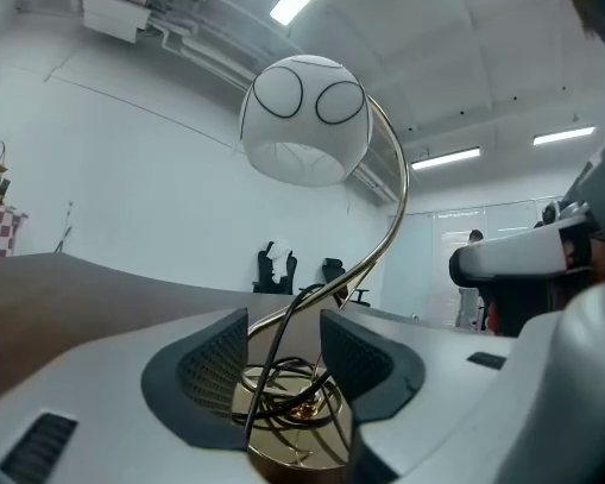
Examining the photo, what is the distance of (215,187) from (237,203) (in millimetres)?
309

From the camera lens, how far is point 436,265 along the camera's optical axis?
10.375ft

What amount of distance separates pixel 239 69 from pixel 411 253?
4.253m

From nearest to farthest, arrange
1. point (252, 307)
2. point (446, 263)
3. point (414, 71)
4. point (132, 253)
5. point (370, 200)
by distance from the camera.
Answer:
point (252, 307) < point (132, 253) < point (414, 71) < point (446, 263) < point (370, 200)

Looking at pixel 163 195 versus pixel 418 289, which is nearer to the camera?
pixel 163 195

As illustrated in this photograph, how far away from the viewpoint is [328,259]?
2.947 metres

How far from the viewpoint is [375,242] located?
163.45 inches

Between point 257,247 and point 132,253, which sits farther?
point 257,247

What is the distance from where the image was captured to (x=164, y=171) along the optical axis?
138.5 cm

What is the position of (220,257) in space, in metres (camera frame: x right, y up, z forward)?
(-0.890, -0.184, 1.847)

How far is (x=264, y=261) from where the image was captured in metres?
2.109

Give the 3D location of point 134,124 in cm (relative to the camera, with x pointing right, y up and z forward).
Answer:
(-165.1, 111.7, 109.9)

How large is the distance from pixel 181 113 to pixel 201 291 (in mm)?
2032

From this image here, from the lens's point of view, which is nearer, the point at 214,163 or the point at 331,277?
the point at 214,163

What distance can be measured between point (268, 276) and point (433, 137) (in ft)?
11.854

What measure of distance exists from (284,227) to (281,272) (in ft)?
2.047

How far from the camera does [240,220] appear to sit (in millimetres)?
1982

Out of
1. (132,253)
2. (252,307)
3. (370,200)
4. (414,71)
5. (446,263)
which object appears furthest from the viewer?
(370,200)

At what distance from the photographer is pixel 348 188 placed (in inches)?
134.72

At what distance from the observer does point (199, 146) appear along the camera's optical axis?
5.195 feet

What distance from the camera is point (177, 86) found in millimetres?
1295

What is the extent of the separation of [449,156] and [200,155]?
11.309 feet

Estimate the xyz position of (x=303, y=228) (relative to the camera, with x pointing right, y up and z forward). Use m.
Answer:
(0.019, 0.191, 2.628)
